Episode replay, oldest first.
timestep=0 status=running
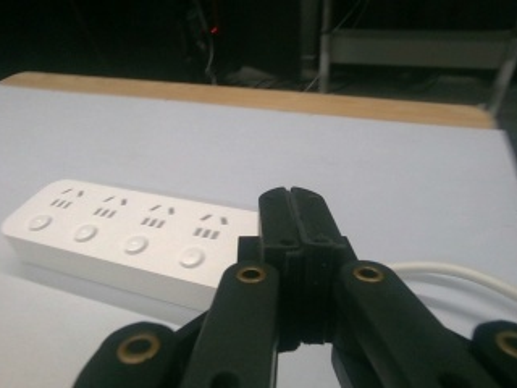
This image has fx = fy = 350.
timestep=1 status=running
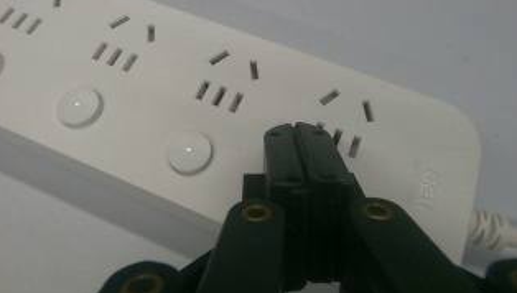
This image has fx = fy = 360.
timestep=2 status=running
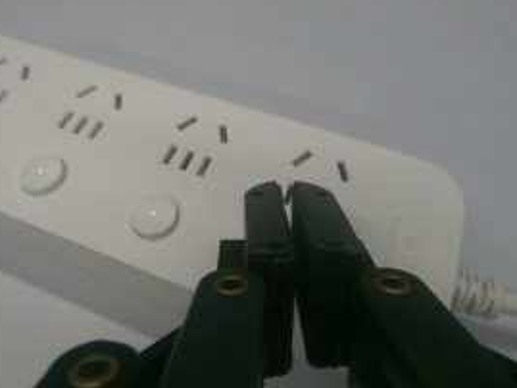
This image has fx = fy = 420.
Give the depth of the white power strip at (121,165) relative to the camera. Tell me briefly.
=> 0.140 m, roughly.
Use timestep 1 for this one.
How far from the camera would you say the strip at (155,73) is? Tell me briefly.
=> Depth: 0.130 m.
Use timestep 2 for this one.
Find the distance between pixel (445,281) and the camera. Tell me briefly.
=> I'd say 0.120 m.
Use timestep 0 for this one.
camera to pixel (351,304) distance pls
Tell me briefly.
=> 0.066 m, roughly.
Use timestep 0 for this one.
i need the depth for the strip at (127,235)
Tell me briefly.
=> Maybe 0.243 m.
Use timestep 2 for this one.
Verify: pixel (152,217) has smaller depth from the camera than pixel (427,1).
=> yes
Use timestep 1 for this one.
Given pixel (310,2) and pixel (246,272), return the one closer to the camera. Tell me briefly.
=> It's pixel (246,272).
